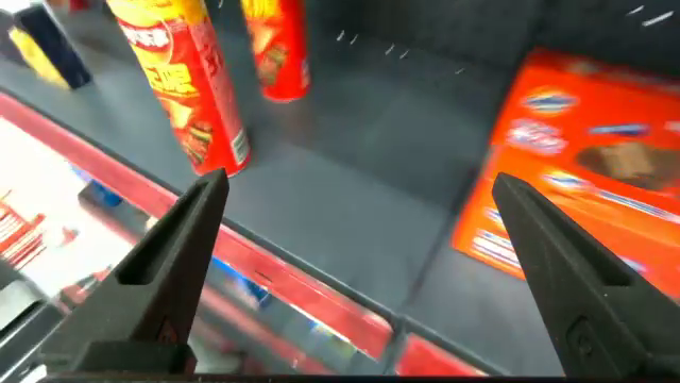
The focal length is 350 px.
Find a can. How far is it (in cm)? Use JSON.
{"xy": [168, 31], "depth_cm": 24.7}
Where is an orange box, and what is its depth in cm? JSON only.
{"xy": [587, 136], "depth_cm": 27.9}
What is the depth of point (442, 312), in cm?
28.1
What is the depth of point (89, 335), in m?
0.06
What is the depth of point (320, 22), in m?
0.55
